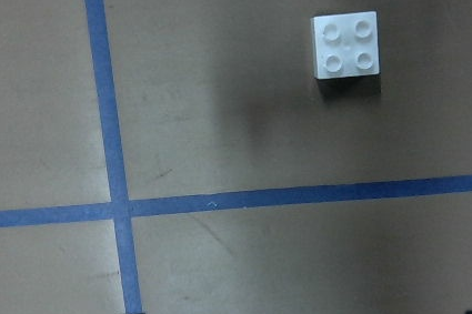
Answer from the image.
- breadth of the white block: 32 millimetres
